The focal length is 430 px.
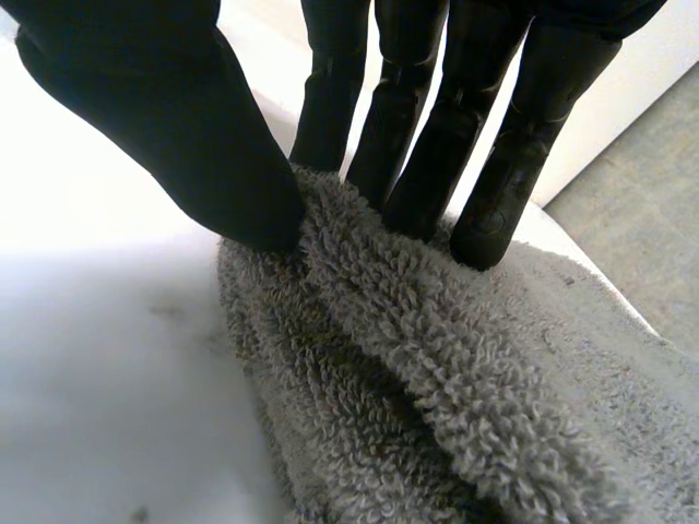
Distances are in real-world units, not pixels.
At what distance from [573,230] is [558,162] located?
5.09 inches

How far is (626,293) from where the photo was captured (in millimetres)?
677

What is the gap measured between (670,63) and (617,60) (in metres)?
0.10

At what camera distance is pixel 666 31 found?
654 millimetres

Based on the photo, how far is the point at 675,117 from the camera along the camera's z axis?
708mm

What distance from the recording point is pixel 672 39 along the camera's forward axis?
664mm

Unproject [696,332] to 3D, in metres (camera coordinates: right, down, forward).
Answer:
(0.481, 0.102, 0.585)

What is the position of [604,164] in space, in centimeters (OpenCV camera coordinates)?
(47.6, -17.3, 78.5)

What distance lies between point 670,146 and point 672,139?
0.044 feet

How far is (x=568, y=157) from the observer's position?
778 mm

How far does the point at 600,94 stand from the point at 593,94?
0.48 inches

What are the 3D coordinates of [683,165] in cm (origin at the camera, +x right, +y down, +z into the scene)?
(53.3, -14.7, 67.3)

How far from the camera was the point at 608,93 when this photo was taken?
0.71 m

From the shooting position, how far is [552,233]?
2.356 feet

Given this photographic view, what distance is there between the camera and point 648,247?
674 mm

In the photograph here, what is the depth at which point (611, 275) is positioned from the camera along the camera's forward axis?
705 mm
